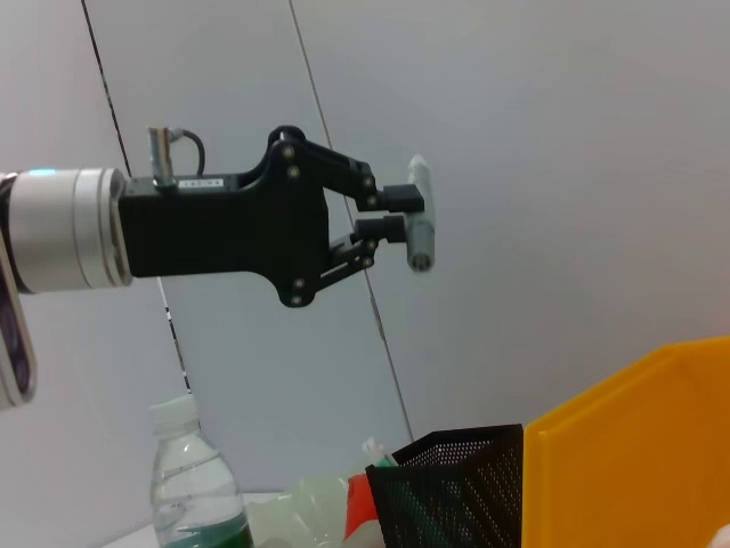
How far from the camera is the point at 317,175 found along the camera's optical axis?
0.335 meters

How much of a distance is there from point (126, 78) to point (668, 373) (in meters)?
0.829

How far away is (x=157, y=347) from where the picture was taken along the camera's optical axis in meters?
0.986

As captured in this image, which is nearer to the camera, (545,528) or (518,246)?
(545,528)

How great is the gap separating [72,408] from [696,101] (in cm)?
78.5

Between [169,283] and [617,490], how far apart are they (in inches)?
29.66

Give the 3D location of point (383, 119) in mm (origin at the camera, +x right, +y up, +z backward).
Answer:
(11, 155, -685)

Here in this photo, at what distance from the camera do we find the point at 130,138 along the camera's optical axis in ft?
3.282

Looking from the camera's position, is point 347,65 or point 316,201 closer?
point 316,201

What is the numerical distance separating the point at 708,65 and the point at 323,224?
0.320 meters

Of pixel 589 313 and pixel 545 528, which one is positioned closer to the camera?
pixel 545 528

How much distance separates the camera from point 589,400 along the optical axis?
39.8cm

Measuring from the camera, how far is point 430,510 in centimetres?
38.8

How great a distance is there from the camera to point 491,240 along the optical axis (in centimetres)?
62.5

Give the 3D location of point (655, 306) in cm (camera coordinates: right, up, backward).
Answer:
(21.9, -2.4, -53.8)

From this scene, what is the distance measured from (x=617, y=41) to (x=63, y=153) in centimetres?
74.2

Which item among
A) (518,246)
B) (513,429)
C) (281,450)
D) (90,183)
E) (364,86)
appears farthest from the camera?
(281,450)

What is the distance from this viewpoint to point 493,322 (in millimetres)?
638

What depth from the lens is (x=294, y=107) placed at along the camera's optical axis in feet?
2.514

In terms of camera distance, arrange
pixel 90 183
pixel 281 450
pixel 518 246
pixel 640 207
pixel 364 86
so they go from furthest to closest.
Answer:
pixel 281 450 → pixel 364 86 → pixel 518 246 → pixel 640 207 → pixel 90 183

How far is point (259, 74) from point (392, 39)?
20.1 centimetres

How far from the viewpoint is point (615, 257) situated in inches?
21.75

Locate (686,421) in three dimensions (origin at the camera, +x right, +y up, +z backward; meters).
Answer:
(0.204, -0.095, -0.453)
